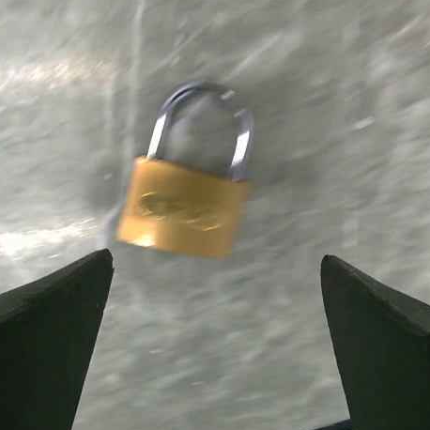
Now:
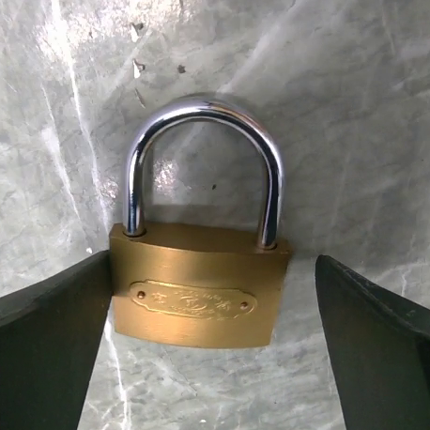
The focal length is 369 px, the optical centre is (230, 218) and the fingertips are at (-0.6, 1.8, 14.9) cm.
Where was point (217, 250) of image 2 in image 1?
[205, 175]
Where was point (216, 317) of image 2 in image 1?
[195, 227]
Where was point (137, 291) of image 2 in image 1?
[145, 201]
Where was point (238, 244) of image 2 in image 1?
[215, 176]
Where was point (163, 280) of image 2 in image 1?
[166, 193]
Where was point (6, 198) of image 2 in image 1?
[59, 126]
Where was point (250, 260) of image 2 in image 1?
[225, 185]
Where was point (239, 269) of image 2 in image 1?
[217, 191]
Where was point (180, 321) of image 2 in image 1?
[169, 228]
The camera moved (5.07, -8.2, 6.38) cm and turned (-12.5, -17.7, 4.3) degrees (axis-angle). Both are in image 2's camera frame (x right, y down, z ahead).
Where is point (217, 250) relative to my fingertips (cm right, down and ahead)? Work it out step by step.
Same point in image 1: (205, 175)
Lens distortion: small
Without the rotation = (205, 175) rotated by (12.5, 17.7, -4.3) degrees = (316, 85)
Shift in y = 85 − 250 = -165 px
Pixels from centre = 85 − 218 = -133 px
Depth = (focal length × move down − pixels from centre × move ahead) ÷ shift = (369 × (-8.2) − (-133) × 6.38) ÷ (-165) = (-3025.8 − (-848.54)) ÷ (-165) = -2177.26 ÷ (-165) = 13.2 cm
Right of the camera = (x − centre x) × depth ÷ focal length = (217 − 230) × 13.2 ÷ 369 = -0.5 cm
Down from the camera = (y − centre y) × depth ÷ focal length = (250 − 218) × 13.2 ÷ 369 = 1.1 cm
Offset = (right, down, depth) − fingertips = (-0.5, 1.1, 13.2) − (-0.6, 1.8, 14.9) = (0.1, -0.7, -1.7) cm
Is that point where the fingertips would close? maybe
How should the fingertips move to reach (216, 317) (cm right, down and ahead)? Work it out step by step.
Same point in image 1: (195, 227)
Lens distortion: small
Without the rotation = (195, 227) rotated by (12.5, 17.7, -4.3) degrees = (309, 143)
Shift in y = 143 − 317 = -174 px
Pixels from centre = 143 − 218 = -75 px
Depth = (focal length × move down − pixels from centre × move ahead) ÷ shift = (369 × (-8.2) − (-75) × 6.38) ÷ (-174) = (-3025.8 − (-478.5)) ÷ (-174) = -2547.3 ÷ (-174) = 14.6 cm
Right of the camera = (x − centre x) × depth ÷ focal length = (216 − 230) × 14.6 ÷ 369 = -0.6 cm
Down from the camera = (y − centre y) × depth ÷ focal length = (317 − 218) × 14.6 ÷ 369 = 3.9 cm
Offset = (right, down, depth) − fingertips = (-0.6, 3.9, 14.6) − (-0.6, 1.8, 14.9) = (0.0, 2.1, -0.3) cm
Is that point where the fingertips would close? maybe
